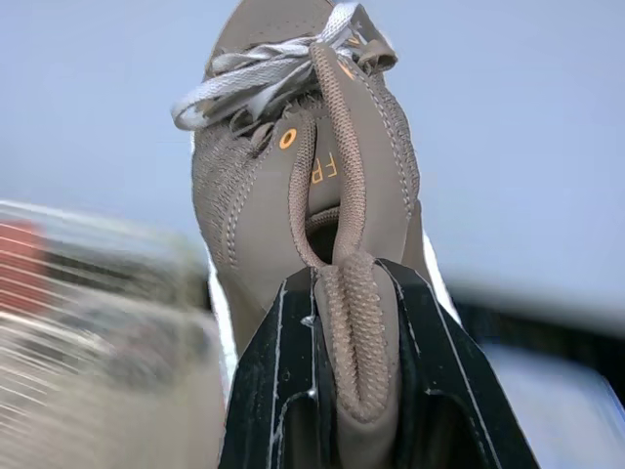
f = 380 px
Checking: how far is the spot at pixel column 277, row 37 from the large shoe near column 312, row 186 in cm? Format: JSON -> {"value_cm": 5.8}
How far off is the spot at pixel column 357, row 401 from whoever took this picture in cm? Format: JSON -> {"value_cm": 6.1}
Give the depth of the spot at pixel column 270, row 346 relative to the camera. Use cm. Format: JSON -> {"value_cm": 6.3}
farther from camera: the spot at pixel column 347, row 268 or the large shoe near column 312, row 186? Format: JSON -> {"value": "large shoe near column 312, row 186"}
